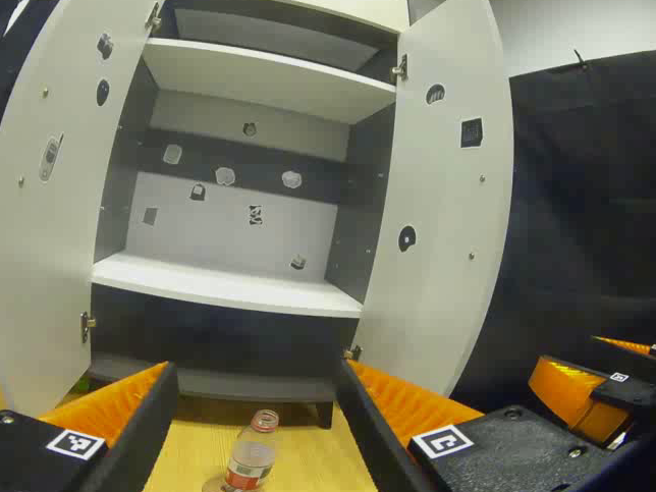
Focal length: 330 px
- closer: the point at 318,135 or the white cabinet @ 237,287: white cabinet @ 237,287
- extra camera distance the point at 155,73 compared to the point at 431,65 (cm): 9
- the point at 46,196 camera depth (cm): 23
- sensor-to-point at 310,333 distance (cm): 76
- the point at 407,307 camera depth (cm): 44
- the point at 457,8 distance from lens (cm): 34
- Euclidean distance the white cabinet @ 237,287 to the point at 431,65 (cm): 54
